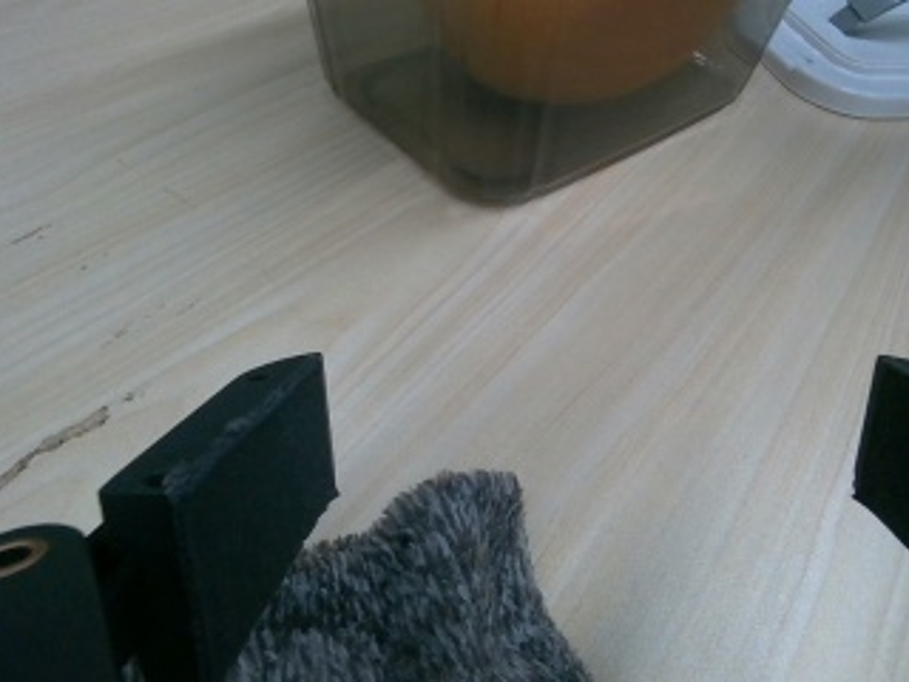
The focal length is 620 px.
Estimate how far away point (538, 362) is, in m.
0.202
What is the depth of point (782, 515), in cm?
17.8
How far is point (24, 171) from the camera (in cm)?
22.7
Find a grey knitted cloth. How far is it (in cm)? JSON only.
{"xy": [407, 603], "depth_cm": 12.2}
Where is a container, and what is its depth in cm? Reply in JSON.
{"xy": [515, 92], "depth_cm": 21.3}
